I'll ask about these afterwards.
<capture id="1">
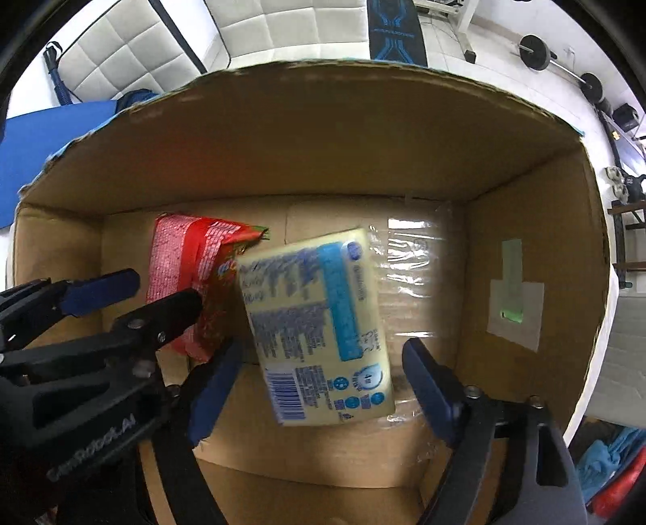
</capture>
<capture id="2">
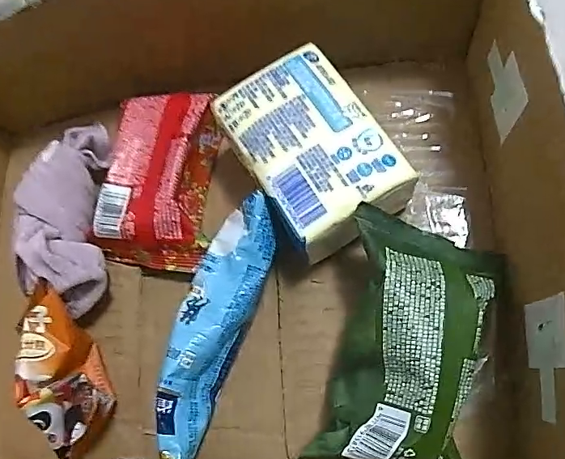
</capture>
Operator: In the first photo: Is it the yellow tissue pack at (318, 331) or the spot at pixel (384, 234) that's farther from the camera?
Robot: spot at pixel (384, 234)
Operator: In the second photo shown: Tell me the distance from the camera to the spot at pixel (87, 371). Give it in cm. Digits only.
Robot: 23
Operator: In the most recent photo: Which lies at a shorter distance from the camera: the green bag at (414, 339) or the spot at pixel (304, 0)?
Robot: green bag at (414, 339)
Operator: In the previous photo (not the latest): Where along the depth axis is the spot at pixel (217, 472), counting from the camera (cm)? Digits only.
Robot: 17
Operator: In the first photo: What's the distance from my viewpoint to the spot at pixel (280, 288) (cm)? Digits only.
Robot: 12
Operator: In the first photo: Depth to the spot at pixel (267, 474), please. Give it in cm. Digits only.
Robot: 17
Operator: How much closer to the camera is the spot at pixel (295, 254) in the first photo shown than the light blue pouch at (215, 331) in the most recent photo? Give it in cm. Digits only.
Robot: 9
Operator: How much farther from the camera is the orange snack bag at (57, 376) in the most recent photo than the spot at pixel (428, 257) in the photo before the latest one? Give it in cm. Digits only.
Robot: 6
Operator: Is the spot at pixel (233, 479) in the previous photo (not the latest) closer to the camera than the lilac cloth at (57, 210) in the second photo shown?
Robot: Yes
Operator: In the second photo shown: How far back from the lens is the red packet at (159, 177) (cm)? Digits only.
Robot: 24
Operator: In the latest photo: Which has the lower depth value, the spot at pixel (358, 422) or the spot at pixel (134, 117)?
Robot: spot at pixel (358, 422)
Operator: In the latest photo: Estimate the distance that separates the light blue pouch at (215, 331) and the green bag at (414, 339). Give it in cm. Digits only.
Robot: 8
